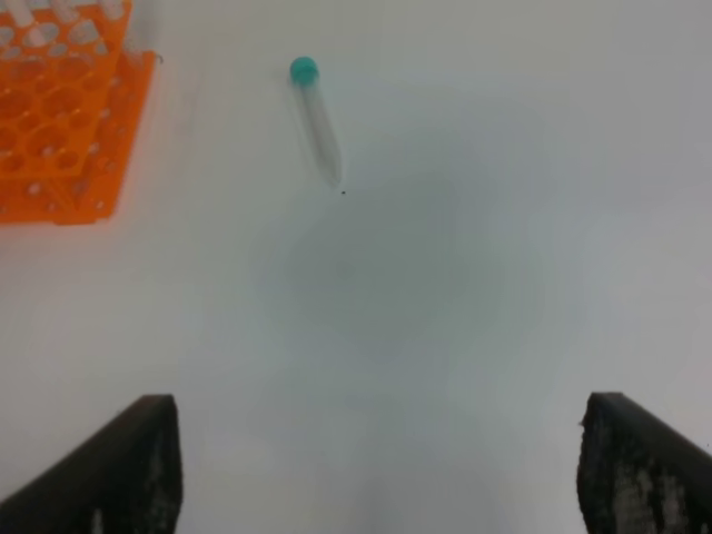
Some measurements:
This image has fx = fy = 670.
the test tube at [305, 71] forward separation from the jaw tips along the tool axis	17.3 inches
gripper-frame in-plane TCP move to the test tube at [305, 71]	left: 1.6 inches; up: 0.7 inches
